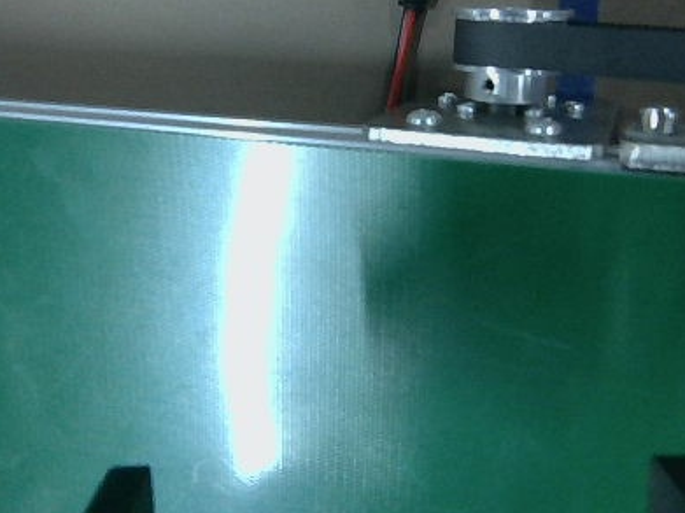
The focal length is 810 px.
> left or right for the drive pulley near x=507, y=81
Right
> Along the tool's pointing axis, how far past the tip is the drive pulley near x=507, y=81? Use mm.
32 mm
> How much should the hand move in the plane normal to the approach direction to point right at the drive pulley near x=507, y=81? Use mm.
27 mm right, 79 mm up
